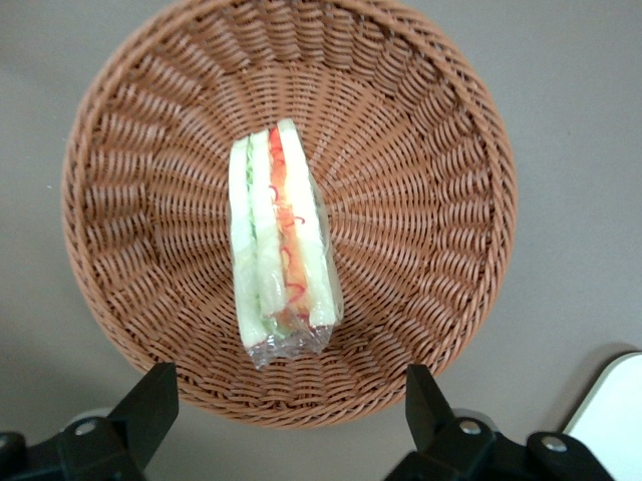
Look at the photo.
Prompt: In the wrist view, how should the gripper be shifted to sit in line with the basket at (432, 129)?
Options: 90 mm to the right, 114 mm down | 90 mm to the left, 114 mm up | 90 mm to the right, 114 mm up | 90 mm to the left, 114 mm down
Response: 90 mm to the right, 114 mm up

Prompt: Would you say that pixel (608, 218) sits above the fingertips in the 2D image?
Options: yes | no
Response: yes

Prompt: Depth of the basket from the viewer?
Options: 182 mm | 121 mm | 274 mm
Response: 274 mm

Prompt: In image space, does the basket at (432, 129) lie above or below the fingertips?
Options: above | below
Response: above

